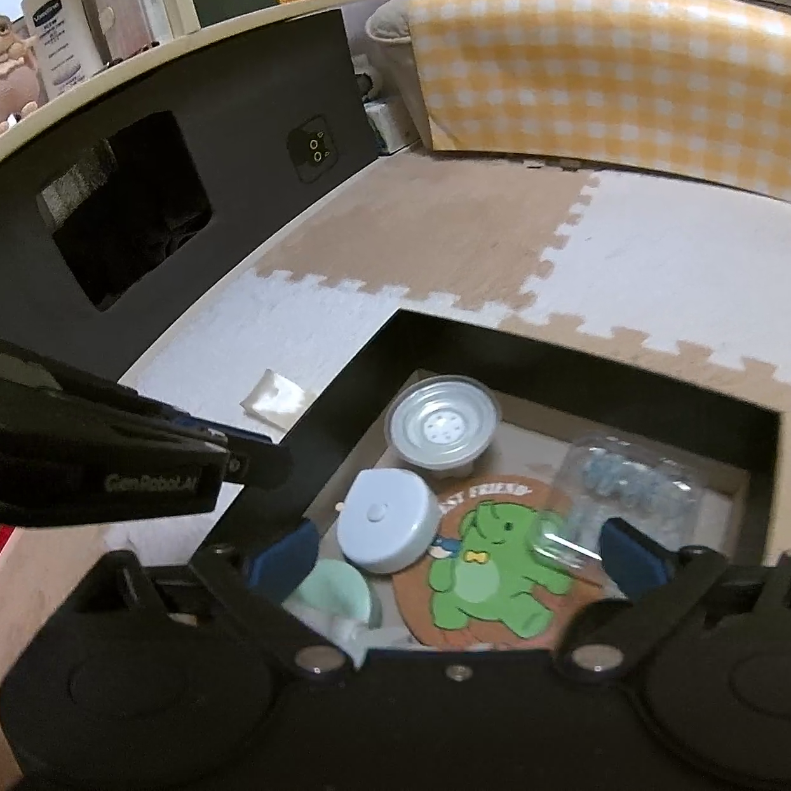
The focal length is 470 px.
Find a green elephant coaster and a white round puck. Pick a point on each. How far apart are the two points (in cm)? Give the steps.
Green elephant coaster: pixel (490, 575), depth ≈ 20.4 cm
White round puck: pixel (388, 527), depth ≈ 21.0 cm
Difference across the image ≈ 5.1 cm
Depth difference = 21.0 - 20.4 = 0.6 cm
Total distance = √(difference across the image² + depth difference²) = √(5.1² + 0.6²) = 5.1 cm
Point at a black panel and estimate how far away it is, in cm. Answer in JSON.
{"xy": [154, 175], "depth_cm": 37.6}
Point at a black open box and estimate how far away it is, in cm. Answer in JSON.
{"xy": [579, 359], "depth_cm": 21.1}
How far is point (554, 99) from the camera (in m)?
0.449
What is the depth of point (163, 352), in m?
0.382
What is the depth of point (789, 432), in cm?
23.4
